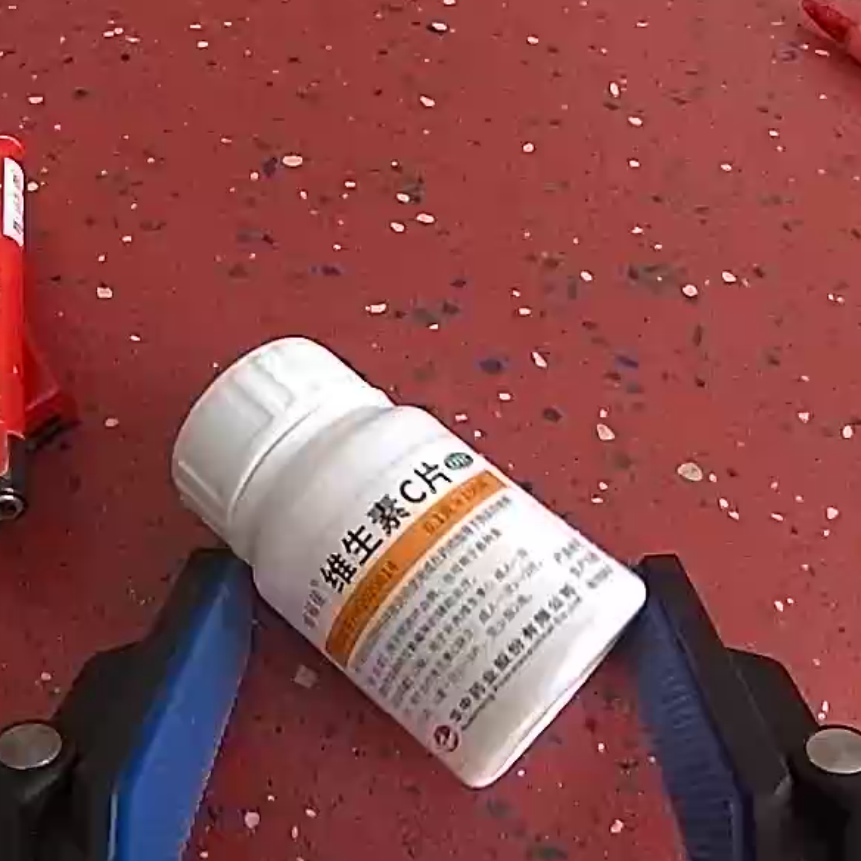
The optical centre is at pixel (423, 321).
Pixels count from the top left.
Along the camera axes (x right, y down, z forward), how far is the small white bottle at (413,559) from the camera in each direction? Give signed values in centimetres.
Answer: (-0.2, 2.4, 9.8)
